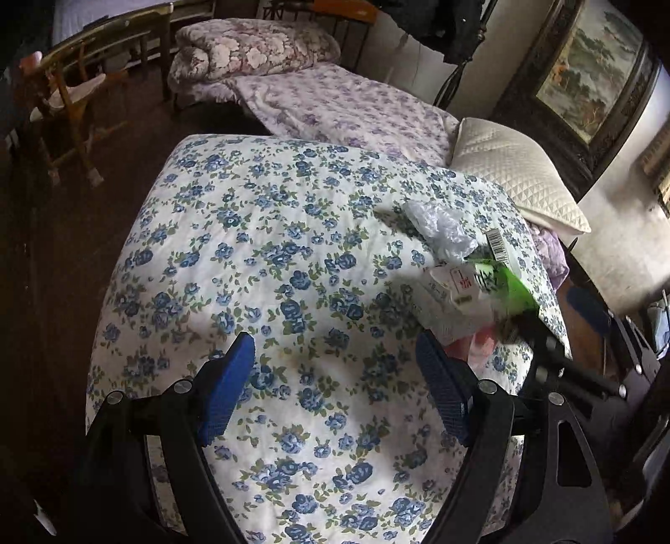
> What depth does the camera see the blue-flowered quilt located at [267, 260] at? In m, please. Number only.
0.190
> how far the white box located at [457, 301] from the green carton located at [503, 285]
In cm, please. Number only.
3.5
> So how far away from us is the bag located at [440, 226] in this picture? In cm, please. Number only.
21.8
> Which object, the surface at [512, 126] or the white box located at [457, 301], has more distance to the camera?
surface at [512, 126]
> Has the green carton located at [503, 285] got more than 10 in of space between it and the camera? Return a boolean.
False
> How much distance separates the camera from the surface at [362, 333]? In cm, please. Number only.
17.7
